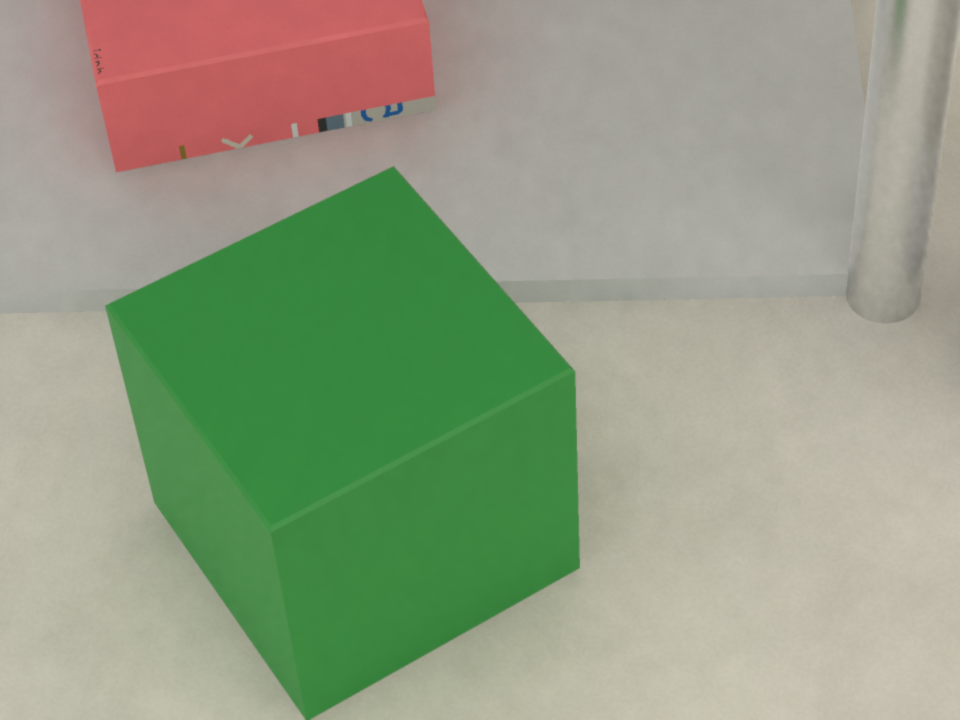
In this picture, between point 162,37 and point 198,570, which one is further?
point 162,37

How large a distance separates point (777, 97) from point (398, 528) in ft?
0.56

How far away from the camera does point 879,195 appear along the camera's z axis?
0.49m

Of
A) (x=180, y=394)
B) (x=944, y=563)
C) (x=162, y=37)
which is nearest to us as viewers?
(x=180, y=394)

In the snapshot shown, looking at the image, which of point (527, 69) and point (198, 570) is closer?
point (198, 570)

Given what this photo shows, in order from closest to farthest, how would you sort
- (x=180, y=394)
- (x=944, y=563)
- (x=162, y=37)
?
(x=180, y=394) → (x=944, y=563) → (x=162, y=37)

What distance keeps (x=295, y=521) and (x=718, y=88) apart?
0.619ft

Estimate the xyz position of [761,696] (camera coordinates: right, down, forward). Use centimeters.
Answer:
(5.4, 6.4, 45.8)

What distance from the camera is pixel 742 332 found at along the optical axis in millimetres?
517

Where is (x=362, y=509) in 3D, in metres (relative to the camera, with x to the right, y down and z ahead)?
(-0.021, 0.026, 0.422)

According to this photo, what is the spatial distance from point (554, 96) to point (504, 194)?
3.3 centimetres

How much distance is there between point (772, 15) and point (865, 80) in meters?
0.03

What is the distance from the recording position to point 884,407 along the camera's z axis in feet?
1.65

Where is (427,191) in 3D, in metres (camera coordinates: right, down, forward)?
(-0.012, -0.038, 0.538)

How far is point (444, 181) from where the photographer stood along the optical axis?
54.0cm

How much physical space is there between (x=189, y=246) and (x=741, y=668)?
0.16 metres

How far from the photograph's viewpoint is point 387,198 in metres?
0.46

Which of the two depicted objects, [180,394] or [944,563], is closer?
[180,394]

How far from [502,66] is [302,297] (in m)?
0.14

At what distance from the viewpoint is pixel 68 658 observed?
471mm

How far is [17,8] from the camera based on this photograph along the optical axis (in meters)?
0.58

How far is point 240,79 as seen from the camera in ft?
1.75

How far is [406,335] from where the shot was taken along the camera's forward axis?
43.7 cm
